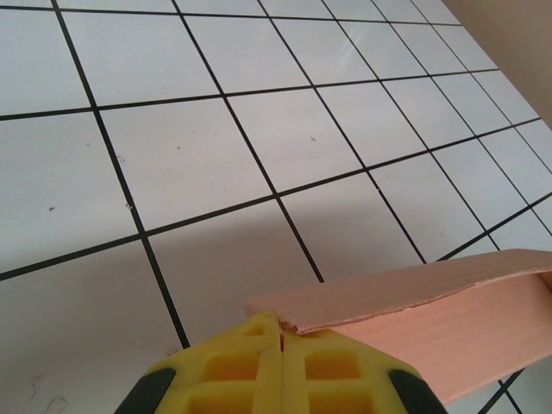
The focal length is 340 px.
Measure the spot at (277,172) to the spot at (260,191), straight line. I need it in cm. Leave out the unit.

2.5

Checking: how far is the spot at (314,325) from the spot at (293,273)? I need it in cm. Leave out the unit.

15.2

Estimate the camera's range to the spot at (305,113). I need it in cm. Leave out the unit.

31.5

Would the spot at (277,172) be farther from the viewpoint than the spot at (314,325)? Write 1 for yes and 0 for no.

1

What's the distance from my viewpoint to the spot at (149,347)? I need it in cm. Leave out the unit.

18.1

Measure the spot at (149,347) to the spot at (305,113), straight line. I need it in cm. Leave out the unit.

23.1

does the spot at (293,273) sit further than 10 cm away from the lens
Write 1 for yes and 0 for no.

1

